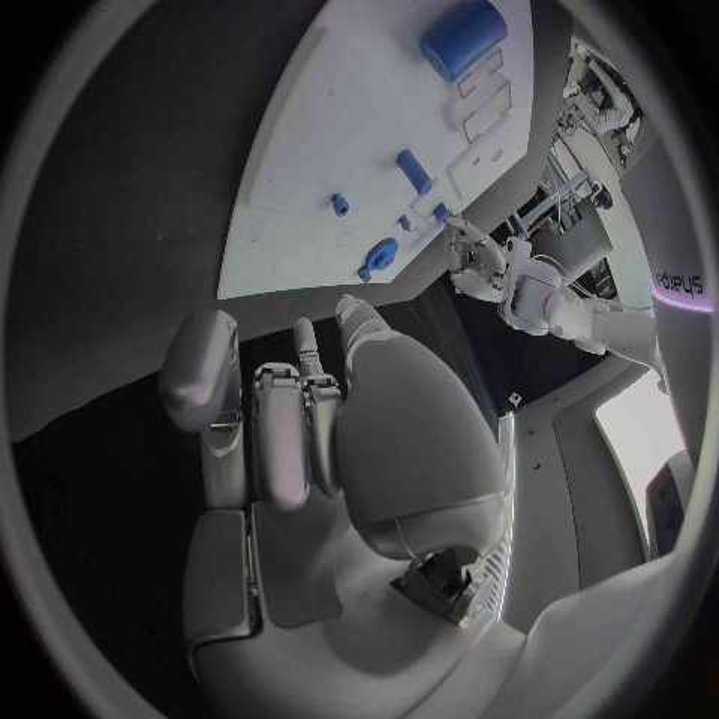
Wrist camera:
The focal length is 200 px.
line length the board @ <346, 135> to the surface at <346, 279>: 22.8cm.
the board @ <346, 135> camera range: 10.9cm.
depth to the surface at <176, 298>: 14.8cm.
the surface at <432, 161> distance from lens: 17.8cm.
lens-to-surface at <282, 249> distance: 19.0cm.
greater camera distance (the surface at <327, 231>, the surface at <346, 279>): The surface at <346, 279>.
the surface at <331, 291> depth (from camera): 35.7cm.
